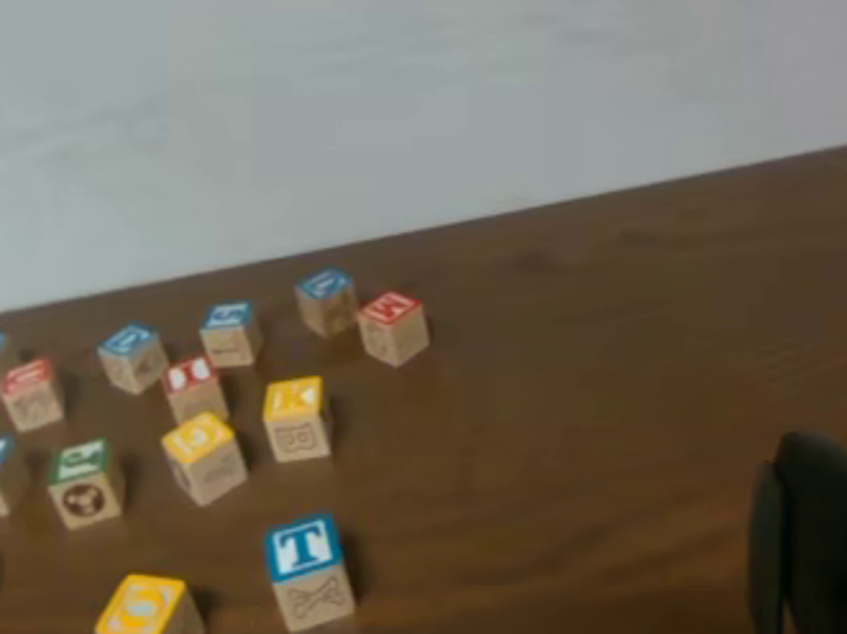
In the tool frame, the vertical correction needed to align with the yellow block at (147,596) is 21.1 cm down.
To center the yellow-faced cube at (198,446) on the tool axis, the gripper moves 6.6 cm left and 20.7 cm down.
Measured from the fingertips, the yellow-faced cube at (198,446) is 34.3 cm away.
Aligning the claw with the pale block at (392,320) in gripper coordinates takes 3.7 cm right and 18.3 cm down.
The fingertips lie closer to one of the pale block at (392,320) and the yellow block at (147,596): the yellow block.
